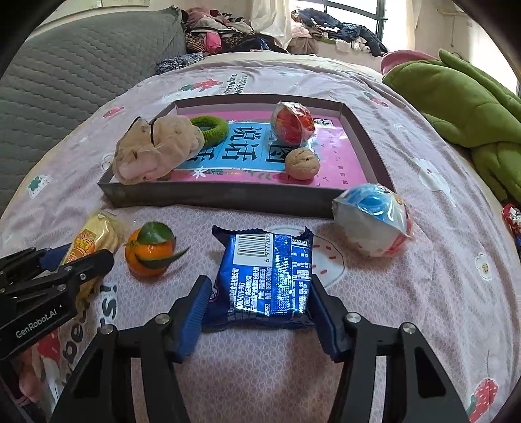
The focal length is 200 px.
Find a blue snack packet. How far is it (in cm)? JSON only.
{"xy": [263, 281], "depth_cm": 10.2}
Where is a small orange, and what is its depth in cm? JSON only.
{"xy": [152, 252], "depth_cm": 12.0}
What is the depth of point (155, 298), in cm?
12.0
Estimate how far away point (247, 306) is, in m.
0.094
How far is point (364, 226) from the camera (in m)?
0.110
